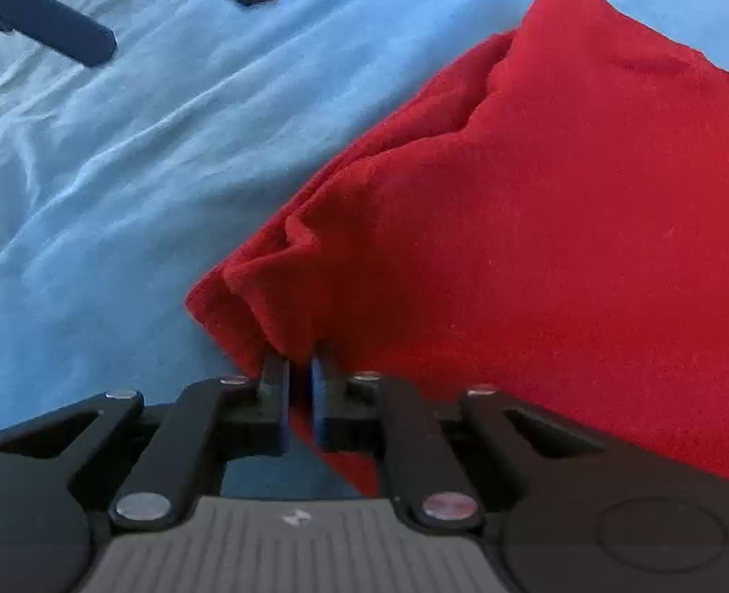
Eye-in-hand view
The camera is separated from the spot at [473, 188] by 15.8 centimeters.
The actual distance between the spot at [659, 144] and the spot at [454, 582] is close to 17.8 centimeters.
The spot at [563, 361] sits 13.4 centimeters from the camera.
